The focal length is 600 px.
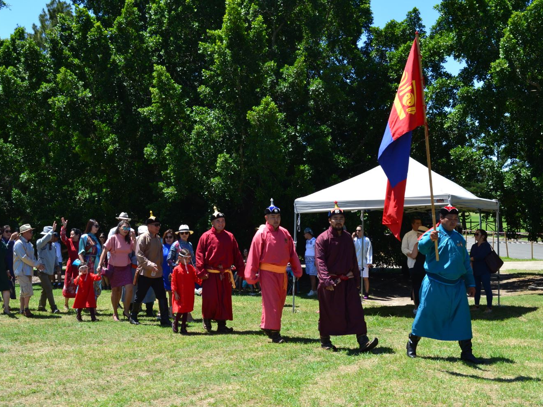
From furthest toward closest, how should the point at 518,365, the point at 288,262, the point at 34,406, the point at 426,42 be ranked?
the point at 426,42 > the point at 288,262 > the point at 518,365 > the point at 34,406

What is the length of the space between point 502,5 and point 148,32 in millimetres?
11590

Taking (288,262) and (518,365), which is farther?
(288,262)

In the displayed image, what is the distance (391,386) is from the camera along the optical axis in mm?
6000

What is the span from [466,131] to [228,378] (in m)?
15.0

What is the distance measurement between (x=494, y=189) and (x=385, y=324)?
32.9ft

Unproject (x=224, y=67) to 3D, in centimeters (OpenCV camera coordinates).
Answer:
(-136, -392, 1748)

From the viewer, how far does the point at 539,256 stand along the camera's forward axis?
35005mm

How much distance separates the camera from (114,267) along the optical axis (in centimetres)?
1061

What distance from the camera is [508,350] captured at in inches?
311

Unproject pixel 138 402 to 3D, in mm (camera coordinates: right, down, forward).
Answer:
(-1220, 1826, 5551)

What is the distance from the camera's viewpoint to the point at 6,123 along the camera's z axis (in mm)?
20998

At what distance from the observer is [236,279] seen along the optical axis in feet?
58.9

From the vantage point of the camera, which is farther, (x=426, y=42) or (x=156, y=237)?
(x=426, y=42)

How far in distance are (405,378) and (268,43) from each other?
1647 cm

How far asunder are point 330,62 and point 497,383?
15.0 metres

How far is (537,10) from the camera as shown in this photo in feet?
53.1

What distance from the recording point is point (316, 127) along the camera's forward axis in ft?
60.7

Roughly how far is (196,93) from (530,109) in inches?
420

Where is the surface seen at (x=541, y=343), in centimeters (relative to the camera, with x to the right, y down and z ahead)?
(375, 195, 839)

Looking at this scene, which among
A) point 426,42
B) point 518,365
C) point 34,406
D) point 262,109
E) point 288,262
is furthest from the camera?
point 426,42

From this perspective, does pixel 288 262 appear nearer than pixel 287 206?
Yes

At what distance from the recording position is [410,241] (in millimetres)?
11623
